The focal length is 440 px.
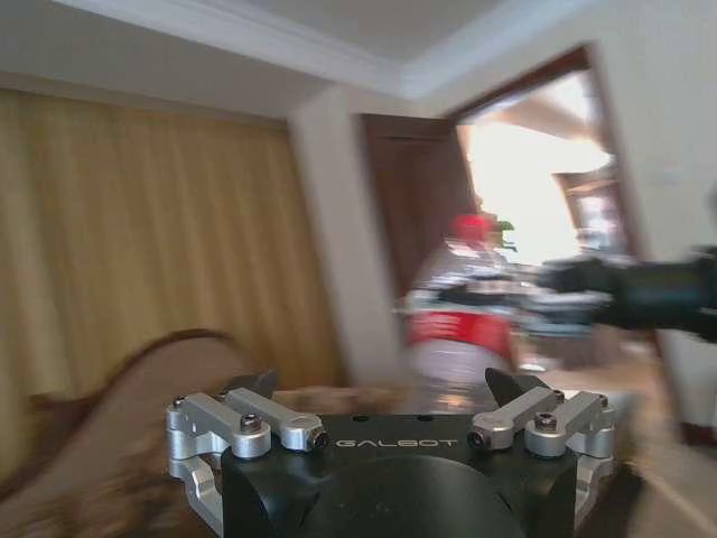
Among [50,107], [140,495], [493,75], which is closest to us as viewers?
[140,495]

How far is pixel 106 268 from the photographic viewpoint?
1927 millimetres

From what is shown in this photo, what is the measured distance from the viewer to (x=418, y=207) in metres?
2.40

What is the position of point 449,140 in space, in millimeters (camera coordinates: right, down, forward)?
(529, -786, 2590)

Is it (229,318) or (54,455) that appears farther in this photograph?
(229,318)

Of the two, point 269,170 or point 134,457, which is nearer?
point 134,457

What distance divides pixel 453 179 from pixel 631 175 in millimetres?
905

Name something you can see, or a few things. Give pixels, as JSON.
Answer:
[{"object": "bottle", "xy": [459, 324]}]

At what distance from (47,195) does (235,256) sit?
2.877 feet

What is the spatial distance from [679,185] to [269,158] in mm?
2113

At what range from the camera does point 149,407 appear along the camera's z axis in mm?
1477

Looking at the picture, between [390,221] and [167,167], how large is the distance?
1.16 m

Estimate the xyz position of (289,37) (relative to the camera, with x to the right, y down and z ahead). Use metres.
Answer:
(-0.331, -1.120, 2.075)

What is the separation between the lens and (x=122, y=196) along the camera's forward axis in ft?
6.68

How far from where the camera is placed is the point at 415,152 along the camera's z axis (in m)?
2.42

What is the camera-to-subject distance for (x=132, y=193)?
2075mm

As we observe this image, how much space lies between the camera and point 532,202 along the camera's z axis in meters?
2.95

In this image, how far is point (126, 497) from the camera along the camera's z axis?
1.19 meters
